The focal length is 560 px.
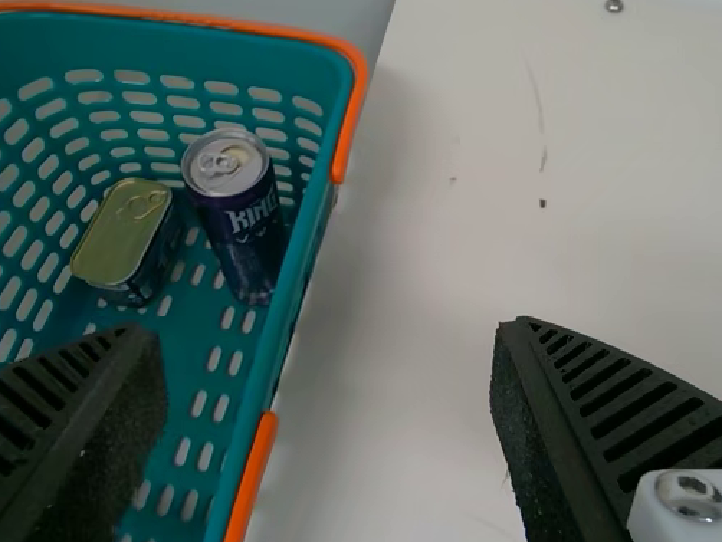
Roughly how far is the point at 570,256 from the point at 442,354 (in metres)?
0.102

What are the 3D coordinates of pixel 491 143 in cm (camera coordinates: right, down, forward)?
(8.8, -8.6, 37.8)

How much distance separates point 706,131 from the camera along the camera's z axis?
38.3 centimetres

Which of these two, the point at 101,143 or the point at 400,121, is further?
the point at 101,143

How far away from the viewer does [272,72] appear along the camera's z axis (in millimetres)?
389

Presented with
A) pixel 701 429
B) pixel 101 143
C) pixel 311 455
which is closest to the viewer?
pixel 701 429

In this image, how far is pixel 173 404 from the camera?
17.17 inches

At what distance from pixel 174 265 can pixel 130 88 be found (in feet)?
0.493

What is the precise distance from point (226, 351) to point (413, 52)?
0.275 metres

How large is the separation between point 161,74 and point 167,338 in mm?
206

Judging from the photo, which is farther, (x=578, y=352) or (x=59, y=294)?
(x=59, y=294)

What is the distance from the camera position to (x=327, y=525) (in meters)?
0.264

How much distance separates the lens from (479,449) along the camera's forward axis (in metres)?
0.280

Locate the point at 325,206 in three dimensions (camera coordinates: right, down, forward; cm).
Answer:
(-1.9, -3.4, 30.2)

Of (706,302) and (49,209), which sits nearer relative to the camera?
(706,302)

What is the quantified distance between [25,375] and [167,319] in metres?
0.389

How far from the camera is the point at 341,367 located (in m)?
0.302

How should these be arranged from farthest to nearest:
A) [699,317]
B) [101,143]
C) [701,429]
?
[101,143] → [699,317] → [701,429]

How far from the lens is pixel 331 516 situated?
0.871 feet

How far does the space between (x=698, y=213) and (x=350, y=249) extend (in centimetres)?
22.1

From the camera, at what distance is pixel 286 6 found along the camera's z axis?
1.755ft

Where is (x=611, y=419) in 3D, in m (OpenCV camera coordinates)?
(0.039, 0.023, 0.086)

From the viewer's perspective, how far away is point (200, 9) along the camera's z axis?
1.831ft
